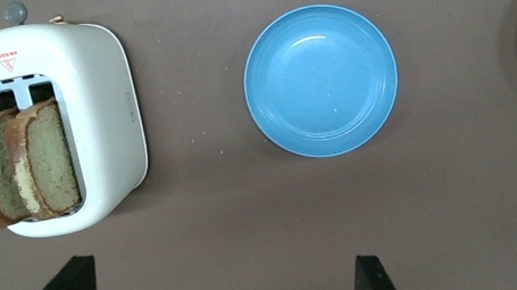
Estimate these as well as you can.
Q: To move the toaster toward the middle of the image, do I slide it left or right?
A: right
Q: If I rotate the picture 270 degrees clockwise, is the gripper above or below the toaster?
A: above
